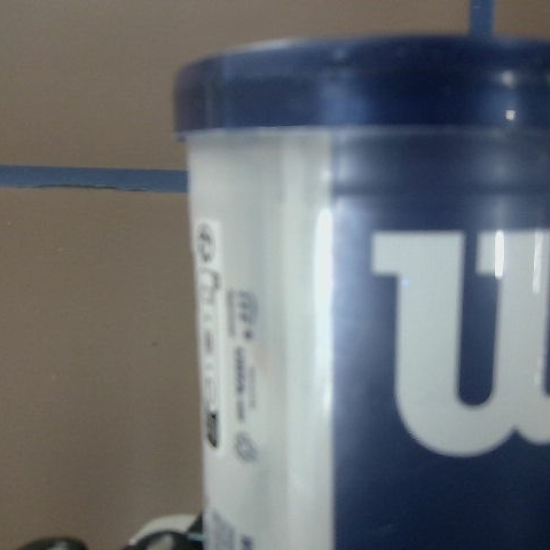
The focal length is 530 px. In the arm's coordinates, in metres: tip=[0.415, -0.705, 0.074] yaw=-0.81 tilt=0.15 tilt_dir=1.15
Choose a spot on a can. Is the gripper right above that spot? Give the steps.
Can: pixel (400, 194)
Spot straight below the gripper: (377, 416)
Gap right in the image: about 0.005 m
Gap up in the image: about 0.067 m
Image right, in the arm's axes = (cos(yaw), sin(yaw)) = (cos(-0.81), sin(-0.81)) = (0.689, -0.724)
Image up, in the arm's axes = (-sin(yaw), cos(yaw)) = (0.724, 0.689)
Move = gap right * image right + gap up * image up = 0.005 * (0.689, -0.724) + 0.067 * (0.724, 0.689) = (0.052, 0.043) m
New position = tip + move = (0.415, -0.705) + (0.052, 0.043) = (0.467, -0.662) m
Length of the move = sqrt(0.052^2 + 0.043^2) = 0.067 m
Lined up (within 0.02 m)? 0.067 >= 0.02, so no
